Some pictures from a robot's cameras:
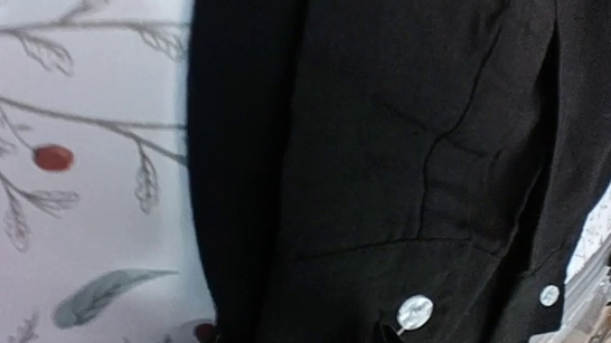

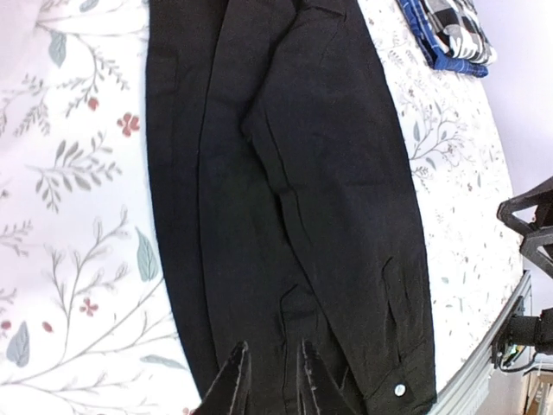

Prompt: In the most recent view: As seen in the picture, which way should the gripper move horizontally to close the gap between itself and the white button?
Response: Right

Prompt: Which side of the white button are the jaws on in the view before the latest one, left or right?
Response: Left

